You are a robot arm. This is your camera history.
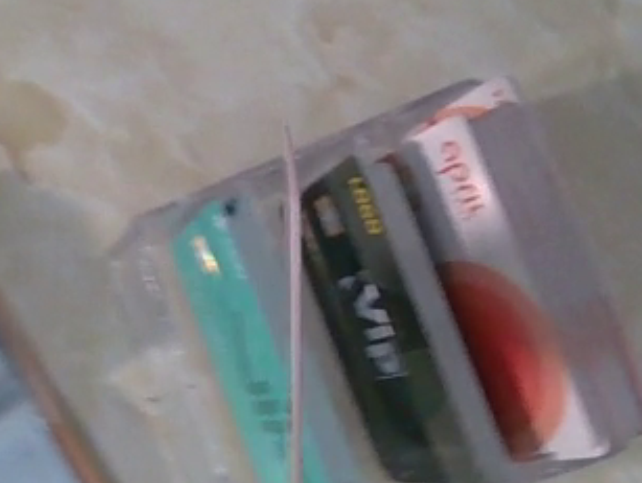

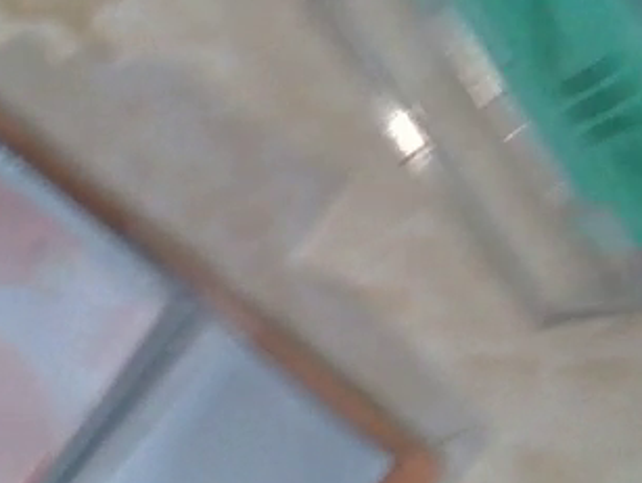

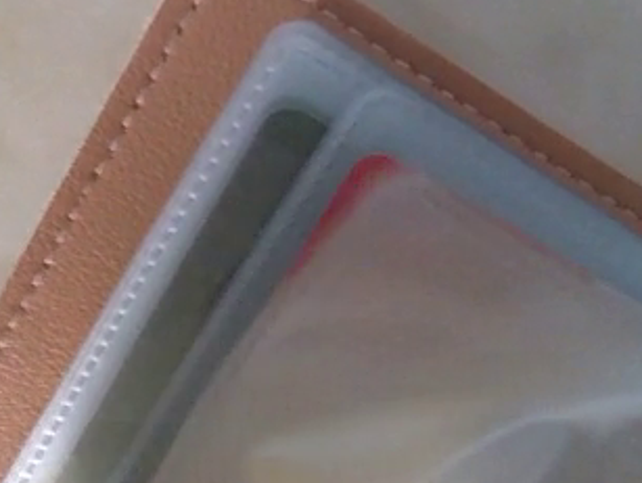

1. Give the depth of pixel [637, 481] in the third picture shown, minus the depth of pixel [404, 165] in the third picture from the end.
-127 millimeters
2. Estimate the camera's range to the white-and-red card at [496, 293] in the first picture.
roughly 204 millimeters
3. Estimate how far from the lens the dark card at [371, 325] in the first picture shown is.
roughly 225 millimeters
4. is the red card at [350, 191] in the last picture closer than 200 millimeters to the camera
yes
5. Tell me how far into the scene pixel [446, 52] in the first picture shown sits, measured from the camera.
roughly 281 millimeters
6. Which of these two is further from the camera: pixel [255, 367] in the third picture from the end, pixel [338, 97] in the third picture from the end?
pixel [338, 97] in the third picture from the end
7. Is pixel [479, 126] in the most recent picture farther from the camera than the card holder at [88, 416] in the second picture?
no
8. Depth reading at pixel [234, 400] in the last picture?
roughly 88 millimeters
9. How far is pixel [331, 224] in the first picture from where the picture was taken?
roughly 227 millimeters
